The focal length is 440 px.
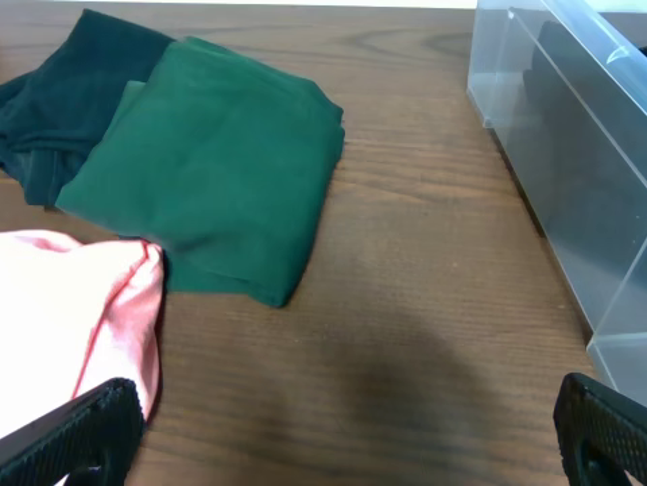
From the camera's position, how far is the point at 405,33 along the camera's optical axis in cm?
48.7

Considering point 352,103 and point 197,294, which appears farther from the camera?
point 352,103

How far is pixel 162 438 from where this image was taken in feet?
0.69

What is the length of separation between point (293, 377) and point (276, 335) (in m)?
0.03

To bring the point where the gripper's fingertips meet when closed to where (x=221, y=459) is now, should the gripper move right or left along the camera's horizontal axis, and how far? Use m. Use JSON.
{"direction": "left", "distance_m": 0.049}

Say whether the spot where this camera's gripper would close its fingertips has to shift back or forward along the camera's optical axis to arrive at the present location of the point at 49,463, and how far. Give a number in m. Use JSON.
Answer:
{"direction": "back", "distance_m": 0.026}

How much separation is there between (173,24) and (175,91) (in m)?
0.33

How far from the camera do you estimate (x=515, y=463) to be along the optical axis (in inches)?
7.72

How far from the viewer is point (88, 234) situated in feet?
0.98

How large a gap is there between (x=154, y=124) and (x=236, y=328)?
0.397 feet

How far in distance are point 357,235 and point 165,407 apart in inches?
5.96

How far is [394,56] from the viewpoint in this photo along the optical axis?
0.45 metres

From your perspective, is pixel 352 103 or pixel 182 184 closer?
pixel 182 184

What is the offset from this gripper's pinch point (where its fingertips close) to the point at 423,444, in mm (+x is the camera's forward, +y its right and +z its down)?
(108, 45, 61)

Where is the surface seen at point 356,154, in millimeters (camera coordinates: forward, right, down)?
(347, 26, -70)

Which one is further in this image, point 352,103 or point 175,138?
point 352,103

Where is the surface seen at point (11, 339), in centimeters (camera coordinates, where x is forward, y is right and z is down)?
(19.4, -13.6, 4.2)

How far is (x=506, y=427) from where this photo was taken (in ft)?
0.68

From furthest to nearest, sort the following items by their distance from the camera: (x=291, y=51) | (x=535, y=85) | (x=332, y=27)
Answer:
1. (x=332, y=27)
2. (x=291, y=51)
3. (x=535, y=85)

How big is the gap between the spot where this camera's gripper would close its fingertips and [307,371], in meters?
0.14

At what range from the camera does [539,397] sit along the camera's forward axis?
21.6 cm

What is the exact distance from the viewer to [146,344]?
0.726 ft

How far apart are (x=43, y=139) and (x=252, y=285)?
204mm

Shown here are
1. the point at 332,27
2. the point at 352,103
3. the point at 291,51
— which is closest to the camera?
the point at 352,103

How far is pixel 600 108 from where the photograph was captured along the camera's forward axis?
18.3 cm

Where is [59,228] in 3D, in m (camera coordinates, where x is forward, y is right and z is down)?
(0.303, -0.180, -0.010)

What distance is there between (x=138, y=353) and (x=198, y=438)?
0.05m
